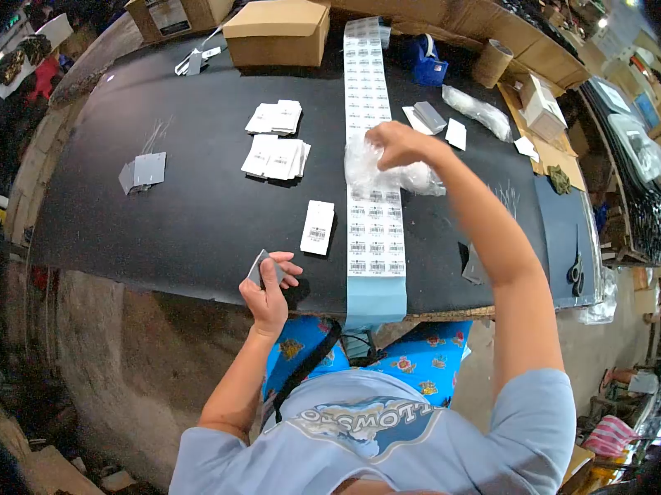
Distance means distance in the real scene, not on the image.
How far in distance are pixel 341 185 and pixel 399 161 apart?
127 millimetres

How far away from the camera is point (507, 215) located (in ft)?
0.81

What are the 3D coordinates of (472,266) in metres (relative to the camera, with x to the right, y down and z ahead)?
(0.256, 0.035, 0.406)

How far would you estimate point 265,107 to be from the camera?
17.48 inches

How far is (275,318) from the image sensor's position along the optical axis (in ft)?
1.07

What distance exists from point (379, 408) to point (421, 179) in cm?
36.8

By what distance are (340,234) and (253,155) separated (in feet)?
0.69

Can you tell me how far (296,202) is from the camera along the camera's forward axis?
0.42m

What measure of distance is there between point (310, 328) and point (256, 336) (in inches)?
5.55

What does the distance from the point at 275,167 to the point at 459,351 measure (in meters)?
0.54

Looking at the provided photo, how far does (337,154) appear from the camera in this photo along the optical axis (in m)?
0.45

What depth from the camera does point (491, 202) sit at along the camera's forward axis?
250 millimetres

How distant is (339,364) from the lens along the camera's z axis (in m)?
0.45

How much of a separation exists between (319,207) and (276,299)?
0.538 feet

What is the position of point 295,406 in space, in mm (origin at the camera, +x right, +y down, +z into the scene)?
(-55, 253, 343)

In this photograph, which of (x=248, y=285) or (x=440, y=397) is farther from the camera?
(x=440, y=397)

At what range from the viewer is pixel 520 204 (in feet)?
1.43

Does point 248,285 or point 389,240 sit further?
point 389,240

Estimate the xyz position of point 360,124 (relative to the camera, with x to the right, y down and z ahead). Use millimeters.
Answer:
(61, -247, 467)

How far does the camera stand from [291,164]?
41.9 centimetres
